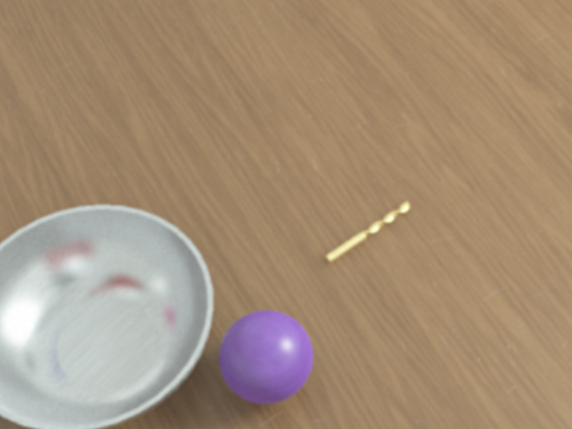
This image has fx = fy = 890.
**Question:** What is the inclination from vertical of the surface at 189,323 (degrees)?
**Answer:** 43

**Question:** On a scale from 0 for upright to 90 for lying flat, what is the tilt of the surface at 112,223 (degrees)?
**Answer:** 20

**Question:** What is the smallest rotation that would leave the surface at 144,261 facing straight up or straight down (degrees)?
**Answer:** 47

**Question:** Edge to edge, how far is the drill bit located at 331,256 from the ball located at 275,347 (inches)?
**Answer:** 2.6

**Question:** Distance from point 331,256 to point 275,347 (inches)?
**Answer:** 4.3

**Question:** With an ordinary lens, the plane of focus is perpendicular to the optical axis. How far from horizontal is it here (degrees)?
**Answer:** 34

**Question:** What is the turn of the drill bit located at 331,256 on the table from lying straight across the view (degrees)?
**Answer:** 36

